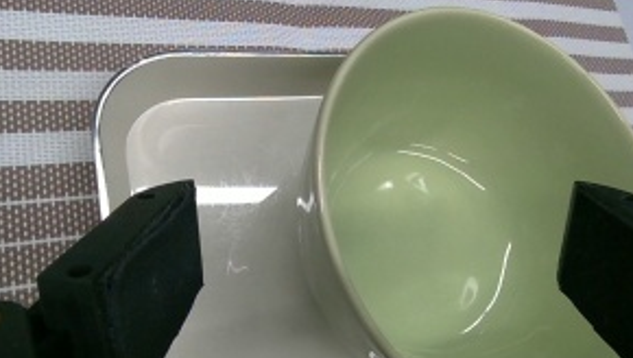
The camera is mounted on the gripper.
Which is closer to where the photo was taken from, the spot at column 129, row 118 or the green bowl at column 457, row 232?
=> the spot at column 129, row 118
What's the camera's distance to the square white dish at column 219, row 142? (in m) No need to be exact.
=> around 0.17 metres
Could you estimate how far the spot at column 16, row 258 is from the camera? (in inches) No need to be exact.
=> around 6 inches
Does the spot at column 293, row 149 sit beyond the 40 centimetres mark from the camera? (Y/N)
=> N
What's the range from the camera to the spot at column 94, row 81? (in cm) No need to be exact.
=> around 17 centimetres
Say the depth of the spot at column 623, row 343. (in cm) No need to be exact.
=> around 8 centimetres
